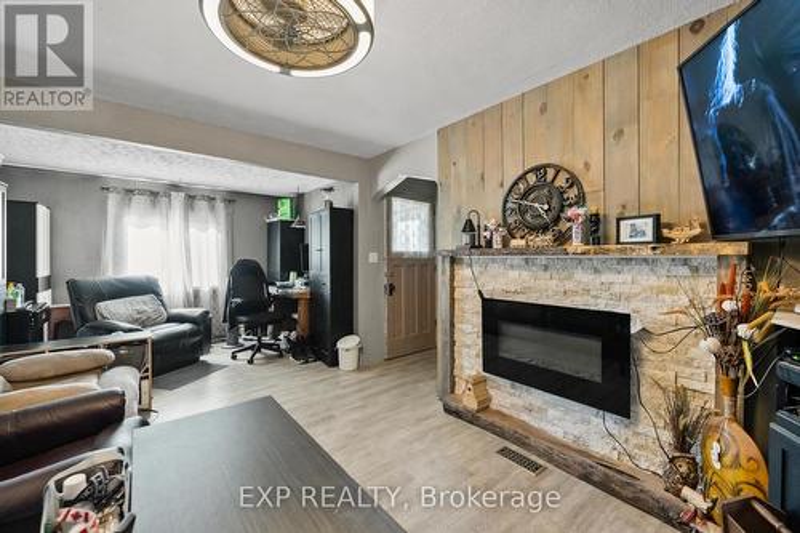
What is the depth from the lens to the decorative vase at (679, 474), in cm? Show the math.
Edge pixels: (679, 452), (679, 496)
Physical size across the view ≈ 20.5 cm
Size in pixels = 496 - 452 = 44 px
Focal length ≈ 330 px
Distance = focal length × physical size / size in pixels = 330 × 20.5 / 44 = 153.8 cm
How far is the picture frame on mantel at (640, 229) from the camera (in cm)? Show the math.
Edge pixels: (616, 229), (660, 228)
Physical size across the view ≈ 23.6 cm
Size in pixels = √((660 - 616)² + (229 - 228)²) = 44 px
Distance = focal length × physical size / size in pixels = 330 × 23.6 / 44 = 177.0 cm
